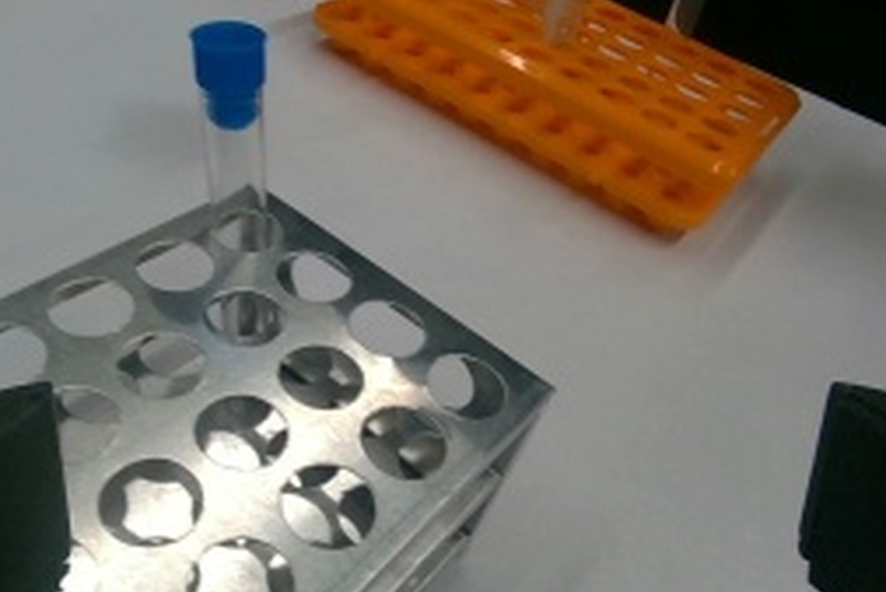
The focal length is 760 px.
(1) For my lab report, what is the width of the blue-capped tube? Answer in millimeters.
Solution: 13 millimetres
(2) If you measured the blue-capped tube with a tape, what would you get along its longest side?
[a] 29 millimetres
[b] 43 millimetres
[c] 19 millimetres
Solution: b
